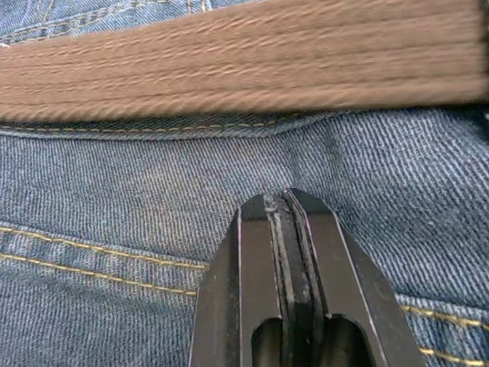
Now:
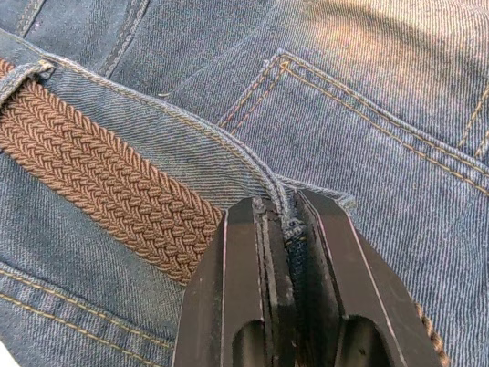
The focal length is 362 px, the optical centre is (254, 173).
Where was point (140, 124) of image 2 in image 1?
out of view
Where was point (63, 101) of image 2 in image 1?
out of view
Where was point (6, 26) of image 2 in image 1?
out of view
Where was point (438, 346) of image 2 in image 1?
on the gripper
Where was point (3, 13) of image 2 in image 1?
out of view
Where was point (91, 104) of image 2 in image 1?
out of view
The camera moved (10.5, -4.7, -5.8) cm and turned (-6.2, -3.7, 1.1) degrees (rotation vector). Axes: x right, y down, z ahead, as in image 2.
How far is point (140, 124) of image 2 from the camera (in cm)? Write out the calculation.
Same point in image 1: out of view, so can't triangulate
Depth by eye ≈ 11.9 cm
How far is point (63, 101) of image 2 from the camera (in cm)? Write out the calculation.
Same point in image 1: out of view, so can't triangulate
Depth by eye ≈ 12.4 cm
